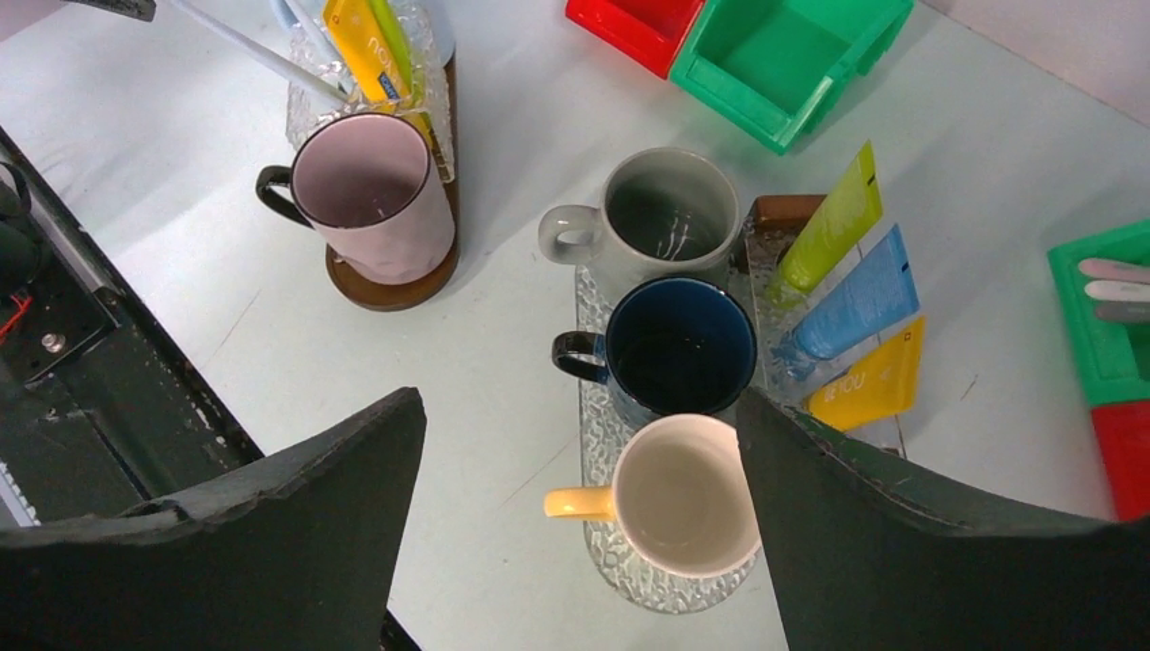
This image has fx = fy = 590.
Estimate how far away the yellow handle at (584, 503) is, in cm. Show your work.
Real size ≈ 3.6 cm
Edge pixels: (544, 503), (612, 503)
Apparent size = 612 - 544 = 68 px
Depth = focal length · real size / apparent size = 590 · 3.6 / 68 = 31.2 cm
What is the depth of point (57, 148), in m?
0.516
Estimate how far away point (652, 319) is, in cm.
38.9
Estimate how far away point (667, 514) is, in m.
0.366
